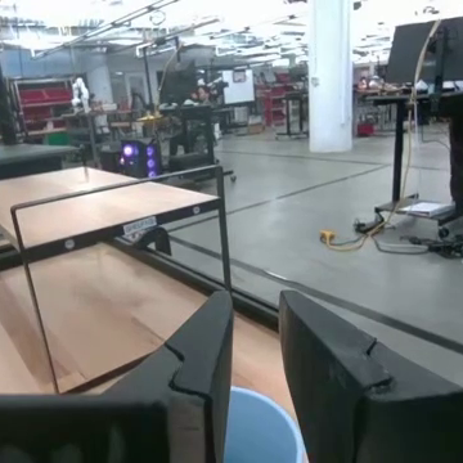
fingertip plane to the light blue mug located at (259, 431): 8 centimetres
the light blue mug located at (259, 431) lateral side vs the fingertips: right
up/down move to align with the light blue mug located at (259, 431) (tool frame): down by 13 centimetres
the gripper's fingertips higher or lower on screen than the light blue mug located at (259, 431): higher
